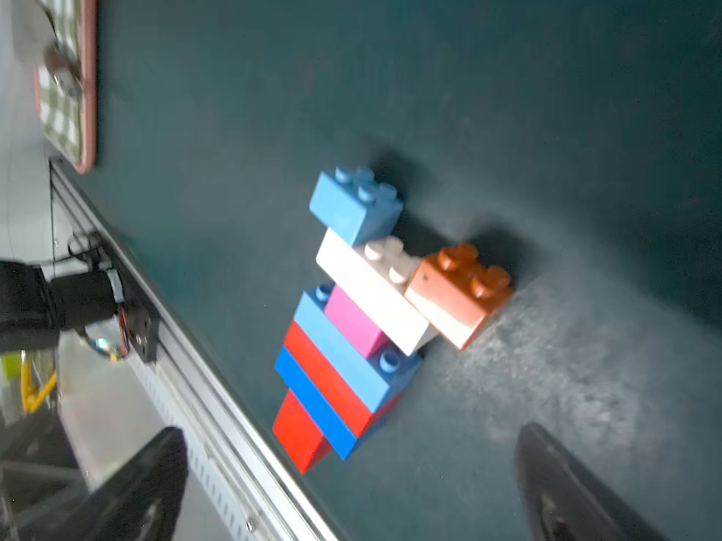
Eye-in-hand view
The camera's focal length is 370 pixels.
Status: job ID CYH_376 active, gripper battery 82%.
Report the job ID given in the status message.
CYH_376
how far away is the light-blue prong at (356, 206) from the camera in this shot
Roughly 0.17 m
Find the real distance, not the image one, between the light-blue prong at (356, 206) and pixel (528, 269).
Roughly 0.08 m
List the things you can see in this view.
A stack of colourful toy bricks, a dark green surface with a metal edge, part of a green-and-white checked item with a pinkish border, some dark equipment with wires, and two blurry dark gripper fingers.
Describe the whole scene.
A small structure of interlocking toy bricks in red, blue, pink, white, orange and light blue rests on a dark green surface. Two dark, out-of-focus gripper fingers show at the bottom of the view. Beyond the surface's metal edge on the left is a blurry area with dark equipment and wires.
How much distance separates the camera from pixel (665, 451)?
Roughly 0.14 m
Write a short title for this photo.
Toy Bricks on a Dark Surface
